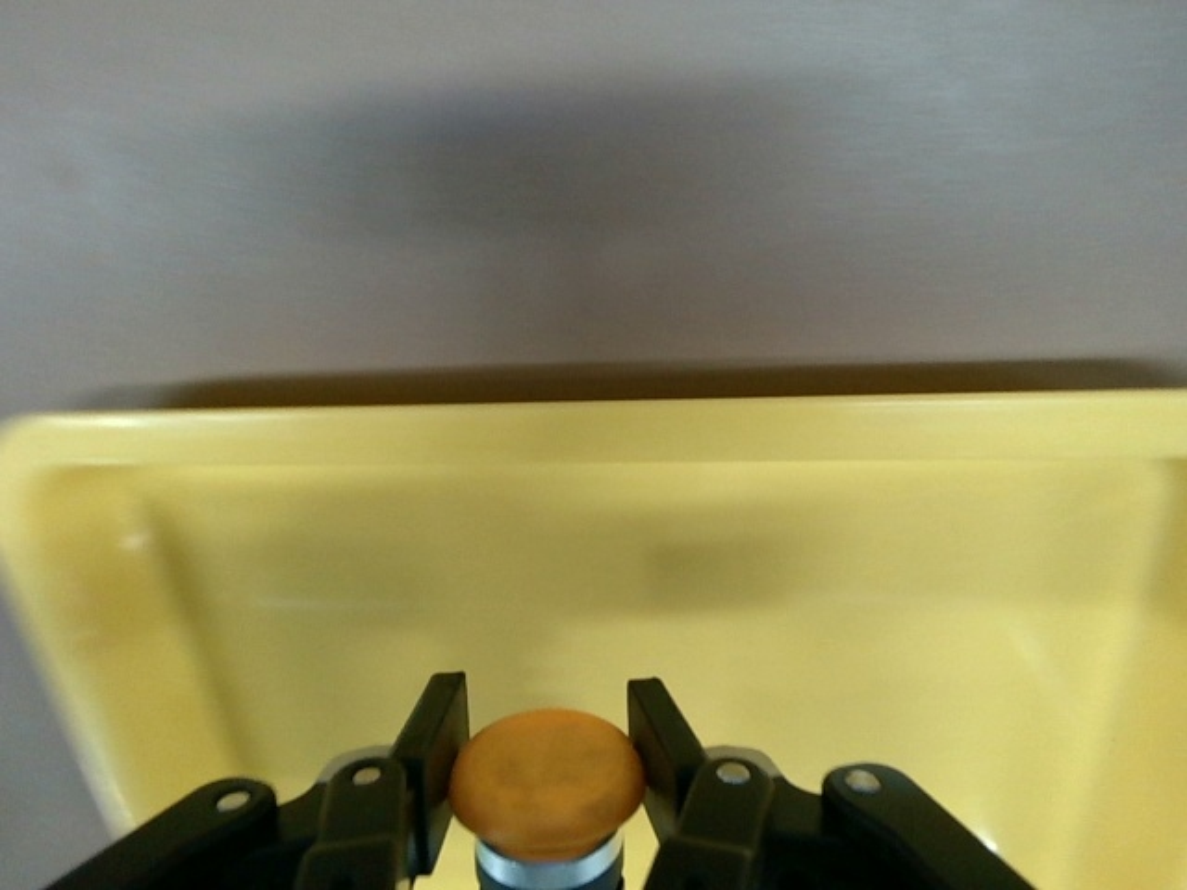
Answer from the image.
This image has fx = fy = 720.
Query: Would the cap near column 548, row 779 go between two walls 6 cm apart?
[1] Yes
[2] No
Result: 1
